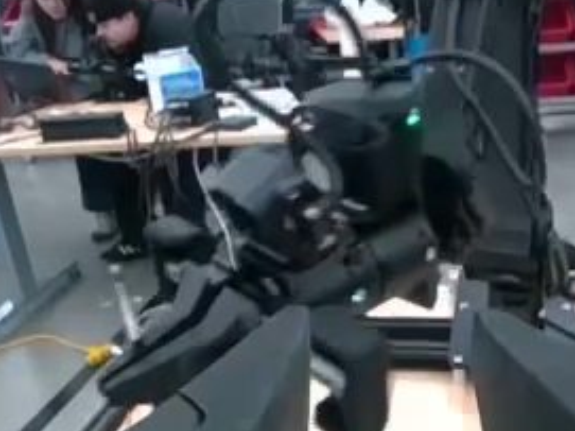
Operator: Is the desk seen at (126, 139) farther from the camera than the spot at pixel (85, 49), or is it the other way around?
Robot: the spot at pixel (85, 49)
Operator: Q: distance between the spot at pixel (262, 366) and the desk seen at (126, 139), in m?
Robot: around 2.092m
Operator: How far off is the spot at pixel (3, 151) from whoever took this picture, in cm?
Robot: around 219.2cm
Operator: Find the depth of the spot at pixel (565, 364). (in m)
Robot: around 0.080m
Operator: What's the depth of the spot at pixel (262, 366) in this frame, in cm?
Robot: around 8.3cm
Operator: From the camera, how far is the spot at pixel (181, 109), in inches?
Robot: around 85.5in
